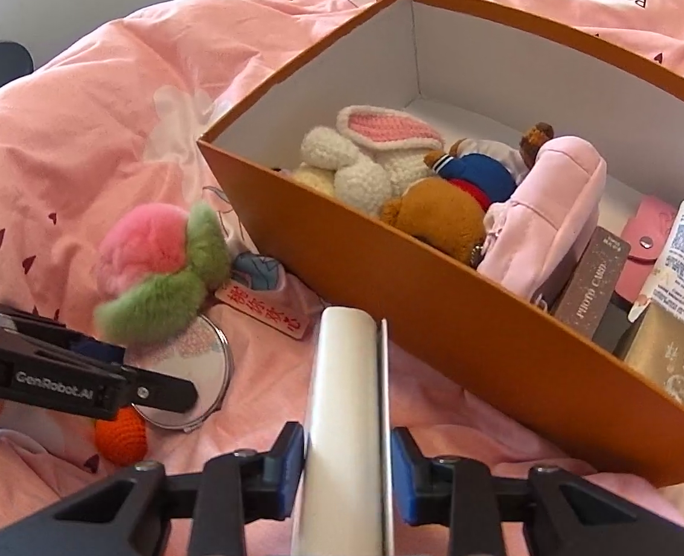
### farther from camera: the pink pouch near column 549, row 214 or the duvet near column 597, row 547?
the pink pouch

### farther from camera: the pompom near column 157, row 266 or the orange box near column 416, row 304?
the pompom

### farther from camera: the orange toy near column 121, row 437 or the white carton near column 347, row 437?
the orange toy

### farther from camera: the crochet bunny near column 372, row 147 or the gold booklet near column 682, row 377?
the crochet bunny

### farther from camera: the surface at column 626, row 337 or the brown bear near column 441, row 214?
the brown bear near column 441, row 214

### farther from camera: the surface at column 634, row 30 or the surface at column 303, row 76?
the surface at column 634, row 30

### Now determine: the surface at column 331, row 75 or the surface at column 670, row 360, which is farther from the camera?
the surface at column 331, row 75

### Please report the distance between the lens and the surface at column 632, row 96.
9.6 in

